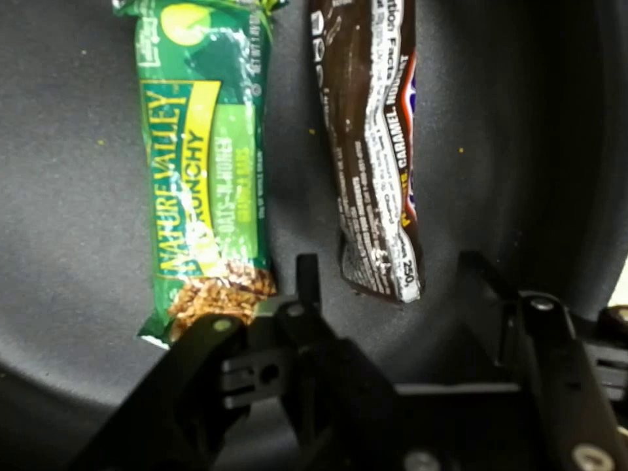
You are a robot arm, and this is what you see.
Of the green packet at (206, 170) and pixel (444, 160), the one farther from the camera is pixel (444, 160).
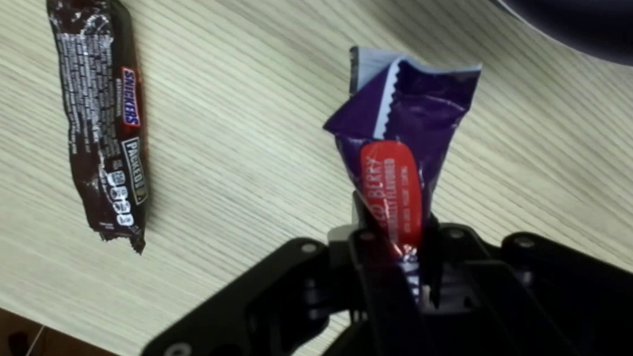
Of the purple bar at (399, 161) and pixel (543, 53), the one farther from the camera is pixel (543, 53).
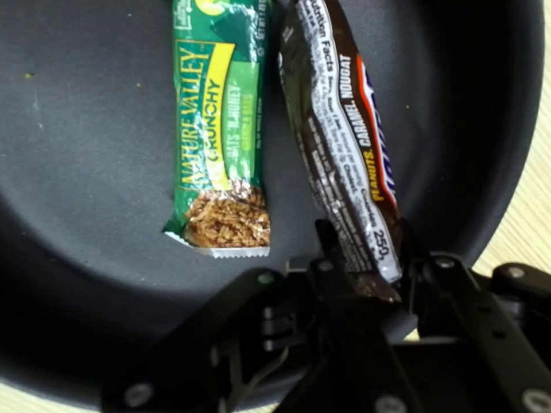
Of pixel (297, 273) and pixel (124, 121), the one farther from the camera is pixel (124, 121).
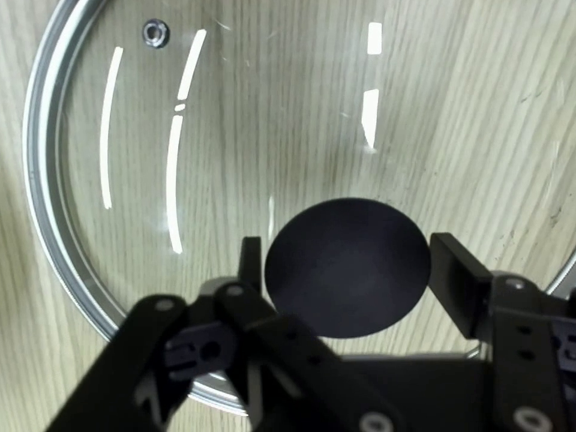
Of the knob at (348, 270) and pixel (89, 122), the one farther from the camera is pixel (89, 122).
